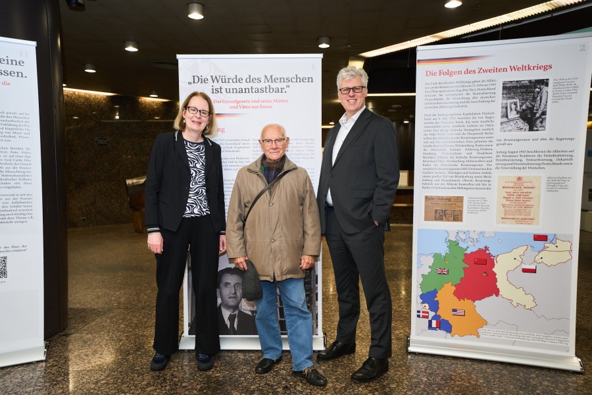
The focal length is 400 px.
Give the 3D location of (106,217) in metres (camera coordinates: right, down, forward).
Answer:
(-5.03, 0.53, 10.66)

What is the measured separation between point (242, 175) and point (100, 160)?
9421 millimetres

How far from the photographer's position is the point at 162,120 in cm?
1131

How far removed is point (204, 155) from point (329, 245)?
3.31 ft

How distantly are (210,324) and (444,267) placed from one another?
163 centimetres

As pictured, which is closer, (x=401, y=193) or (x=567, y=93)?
(x=567, y=93)

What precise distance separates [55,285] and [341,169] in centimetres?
248

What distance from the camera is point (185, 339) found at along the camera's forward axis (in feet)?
9.64

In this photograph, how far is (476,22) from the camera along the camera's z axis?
20.2ft

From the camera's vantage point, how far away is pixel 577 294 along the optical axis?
169 inches

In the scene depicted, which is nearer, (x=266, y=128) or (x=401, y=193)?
(x=266, y=128)

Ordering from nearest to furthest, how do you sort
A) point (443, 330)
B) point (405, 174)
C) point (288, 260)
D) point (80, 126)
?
point (288, 260) < point (443, 330) < point (80, 126) < point (405, 174)

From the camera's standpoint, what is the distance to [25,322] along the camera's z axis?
2703mm

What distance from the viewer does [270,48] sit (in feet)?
23.2

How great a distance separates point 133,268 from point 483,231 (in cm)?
459

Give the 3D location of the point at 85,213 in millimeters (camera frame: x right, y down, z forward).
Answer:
(-5419, 414, 10336)

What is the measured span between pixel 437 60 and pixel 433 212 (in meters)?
1.01

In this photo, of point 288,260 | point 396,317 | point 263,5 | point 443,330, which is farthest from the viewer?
point 263,5

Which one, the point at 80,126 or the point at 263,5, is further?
the point at 80,126

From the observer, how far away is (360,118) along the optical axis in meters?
2.49

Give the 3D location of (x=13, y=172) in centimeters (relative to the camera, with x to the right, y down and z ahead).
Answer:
(-185, -17, 263)

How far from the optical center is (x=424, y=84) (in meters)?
2.69

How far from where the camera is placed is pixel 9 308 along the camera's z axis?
8.75 ft
